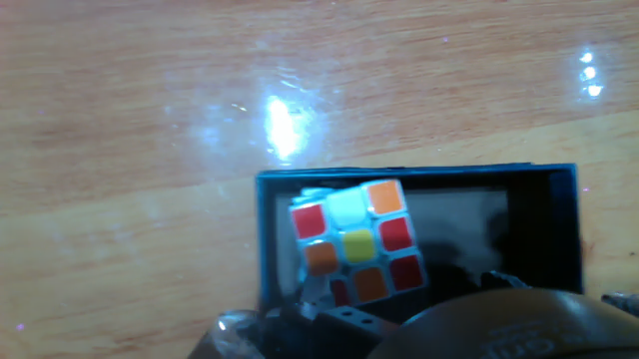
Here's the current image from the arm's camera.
Teleop here, how wide is the multicoloured puzzle cube at (351,220) so I can set the jaws? Roughly is fine. Don't use digits.
six centimetres
camera to the multicoloured puzzle cube at (351,220) distance pls
Roughly is fine. Don't use digits.
twenty-two centimetres
